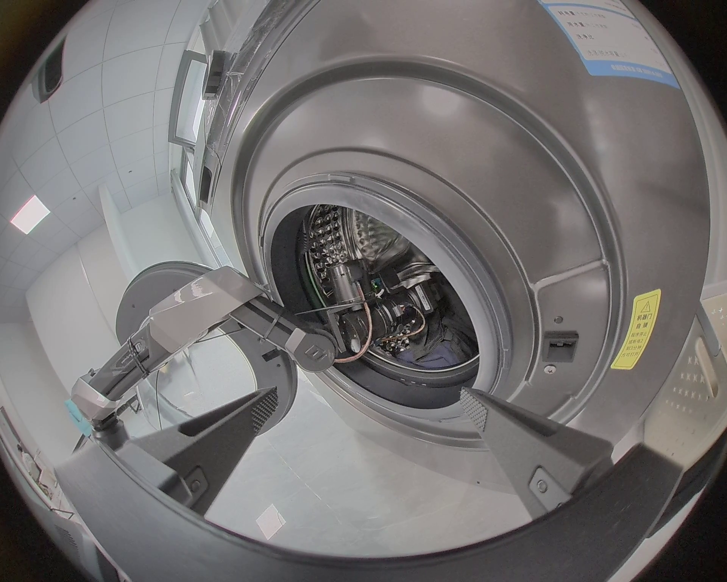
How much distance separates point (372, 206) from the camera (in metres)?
0.117

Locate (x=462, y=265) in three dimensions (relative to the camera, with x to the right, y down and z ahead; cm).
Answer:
(5.6, -1.4, 10.3)

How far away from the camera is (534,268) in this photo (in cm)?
8.2

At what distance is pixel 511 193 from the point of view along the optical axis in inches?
2.81

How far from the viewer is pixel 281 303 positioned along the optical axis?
0.306 metres

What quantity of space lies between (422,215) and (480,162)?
0.041 meters

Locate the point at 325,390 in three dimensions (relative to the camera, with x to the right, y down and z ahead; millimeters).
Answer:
(-90, 236, 428)

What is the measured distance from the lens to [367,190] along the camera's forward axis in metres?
0.114

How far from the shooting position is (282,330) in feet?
0.758

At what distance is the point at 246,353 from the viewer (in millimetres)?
327

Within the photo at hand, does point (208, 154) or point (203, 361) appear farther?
point (203, 361)

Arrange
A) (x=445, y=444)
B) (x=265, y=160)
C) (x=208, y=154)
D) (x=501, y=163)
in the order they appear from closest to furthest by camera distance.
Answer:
(x=501, y=163) < (x=265, y=160) < (x=208, y=154) < (x=445, y=444)

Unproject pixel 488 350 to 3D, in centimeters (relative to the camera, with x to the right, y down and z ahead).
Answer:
(8.7, 4.2, 12.0)

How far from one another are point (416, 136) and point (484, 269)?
0.080m

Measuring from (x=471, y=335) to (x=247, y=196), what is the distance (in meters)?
0.355

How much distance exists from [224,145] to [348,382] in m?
0.384

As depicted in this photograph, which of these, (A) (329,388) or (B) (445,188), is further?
(A) (329,388)

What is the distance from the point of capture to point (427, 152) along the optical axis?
0.085 meters

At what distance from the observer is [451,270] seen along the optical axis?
4.28 inches

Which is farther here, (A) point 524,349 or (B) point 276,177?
(B) point 276,177

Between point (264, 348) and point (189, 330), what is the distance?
16.5cm

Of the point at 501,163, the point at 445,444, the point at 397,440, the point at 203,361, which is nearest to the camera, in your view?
the point at 501,163

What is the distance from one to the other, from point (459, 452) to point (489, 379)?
196 mm
